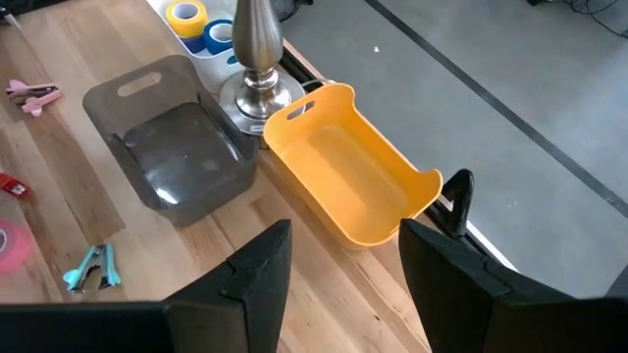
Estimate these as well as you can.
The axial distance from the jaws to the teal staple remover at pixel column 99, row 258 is 20.8 centimeters.
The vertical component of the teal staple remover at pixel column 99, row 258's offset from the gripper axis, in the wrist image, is 15.8 centimeters down.
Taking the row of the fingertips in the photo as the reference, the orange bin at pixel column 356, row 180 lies above it.
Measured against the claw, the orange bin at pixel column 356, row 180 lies right.
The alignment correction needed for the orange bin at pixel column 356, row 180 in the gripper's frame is 4.0 centimeters right and 10.8 centimeters down.
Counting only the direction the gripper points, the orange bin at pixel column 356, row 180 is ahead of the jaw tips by 32.3 centimeters.
